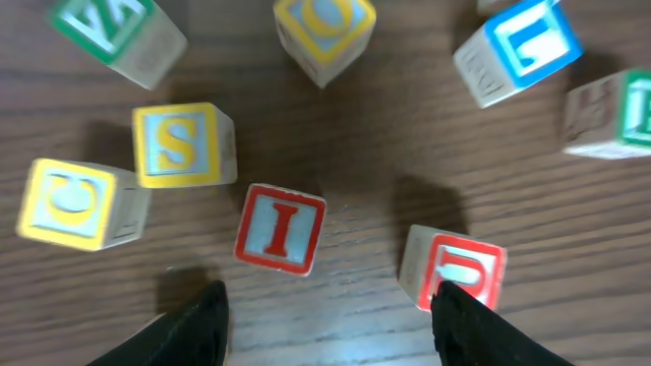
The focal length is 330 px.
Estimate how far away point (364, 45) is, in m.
0.145
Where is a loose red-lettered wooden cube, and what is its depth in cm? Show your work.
Location: (463, 269)
Opposite edges: (404, 263), (500, 285)
Size in pixels = sqrt((500 - 404)^2 + (285 - 263)^2) = 98 px
Real size ≈ 3.8 cm
Depth = focal length * real size / size in pixels = 330 * 3.8 / 98 = 12.8 cm
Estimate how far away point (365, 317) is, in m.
0.154
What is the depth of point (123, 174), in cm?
12.6
